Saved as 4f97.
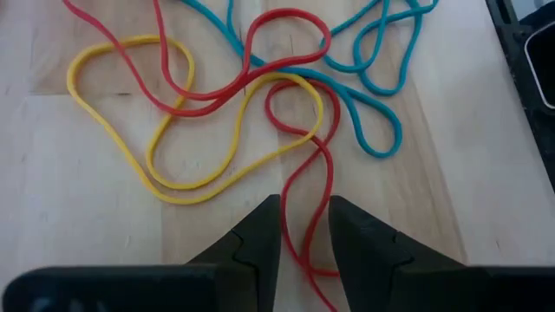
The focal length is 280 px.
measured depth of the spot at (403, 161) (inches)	5.0
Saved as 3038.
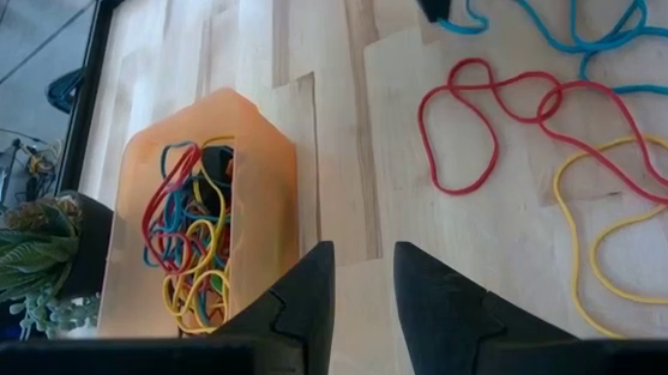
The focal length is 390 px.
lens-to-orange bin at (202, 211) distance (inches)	10.5
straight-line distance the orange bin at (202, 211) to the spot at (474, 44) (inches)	8.1
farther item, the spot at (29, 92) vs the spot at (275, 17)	spot at (29, 92)
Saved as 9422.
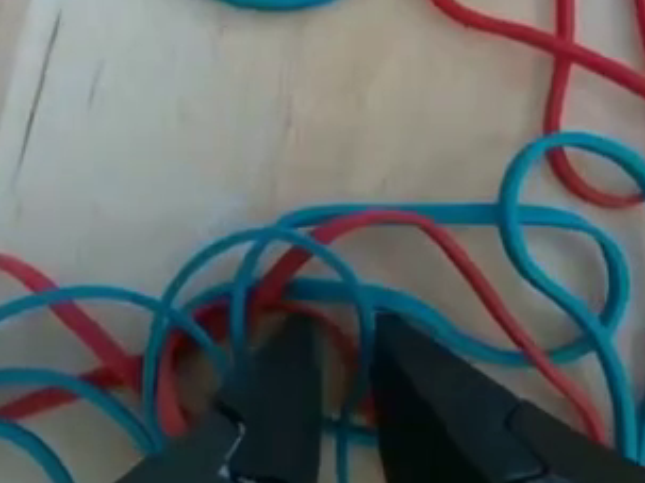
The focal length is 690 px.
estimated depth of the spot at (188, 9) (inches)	4.6
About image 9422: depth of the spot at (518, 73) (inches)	4.9
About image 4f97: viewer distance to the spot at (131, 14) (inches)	4.6
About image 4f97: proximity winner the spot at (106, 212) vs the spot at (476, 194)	spot at (106, 212)
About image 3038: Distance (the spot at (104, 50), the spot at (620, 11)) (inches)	23.6
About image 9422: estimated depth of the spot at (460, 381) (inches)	3.2
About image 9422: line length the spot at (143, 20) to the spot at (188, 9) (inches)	0.3
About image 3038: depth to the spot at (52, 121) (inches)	106.1
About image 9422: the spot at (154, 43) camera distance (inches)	4.5
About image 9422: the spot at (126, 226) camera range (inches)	4.3
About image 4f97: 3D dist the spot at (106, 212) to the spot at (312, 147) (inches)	3.2
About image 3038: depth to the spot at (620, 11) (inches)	7.8
